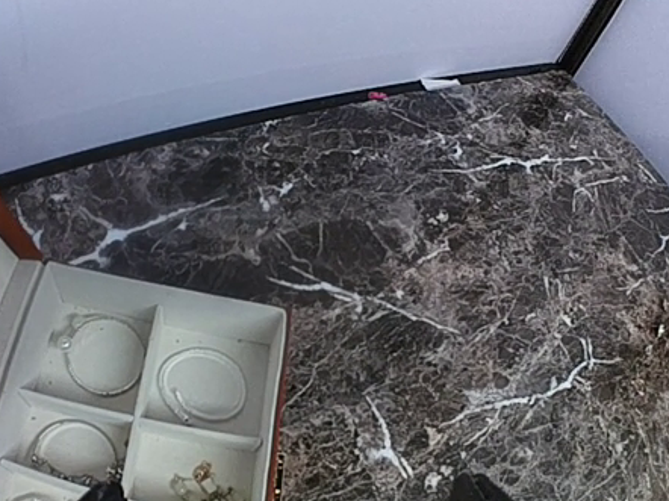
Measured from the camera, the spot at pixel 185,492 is 0.304 meters away.
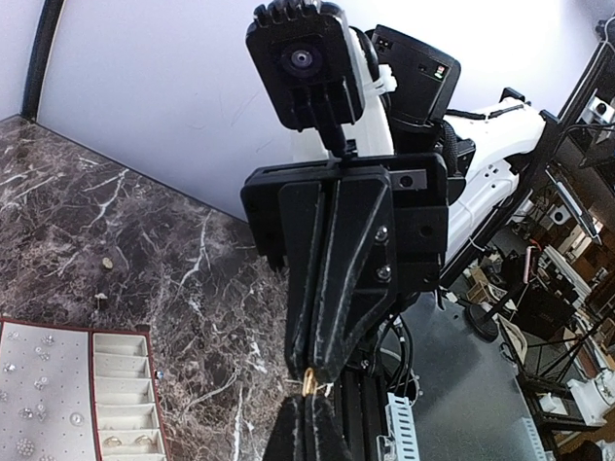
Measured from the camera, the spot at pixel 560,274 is 2.950 meters away.
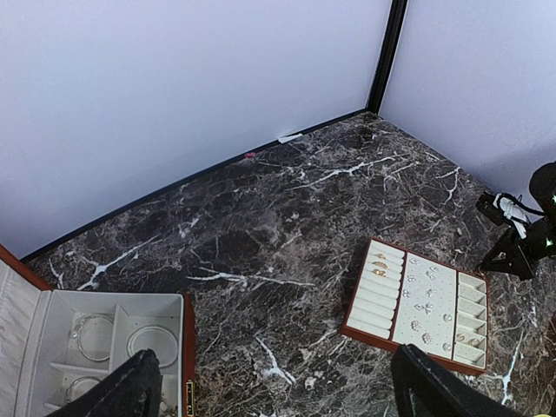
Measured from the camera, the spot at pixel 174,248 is 0.413 meters away.
